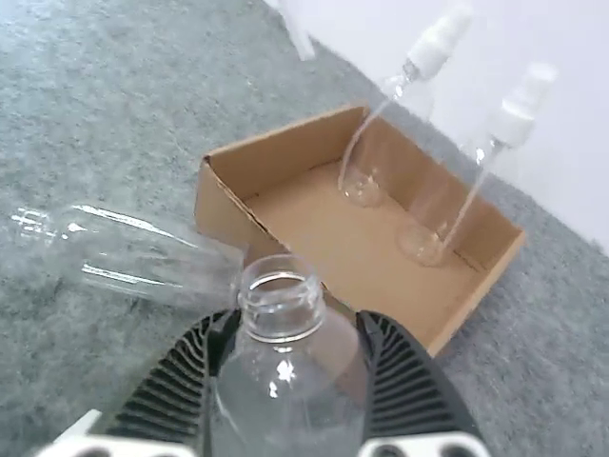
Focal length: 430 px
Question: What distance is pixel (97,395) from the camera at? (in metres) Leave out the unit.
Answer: 0.193

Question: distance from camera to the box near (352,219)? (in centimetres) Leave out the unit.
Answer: 31.8

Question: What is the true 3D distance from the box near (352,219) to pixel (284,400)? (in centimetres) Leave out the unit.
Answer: 21.7

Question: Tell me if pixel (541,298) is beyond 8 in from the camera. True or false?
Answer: true

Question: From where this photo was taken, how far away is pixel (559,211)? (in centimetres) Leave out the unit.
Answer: 40.7

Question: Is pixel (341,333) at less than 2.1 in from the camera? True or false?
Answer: false

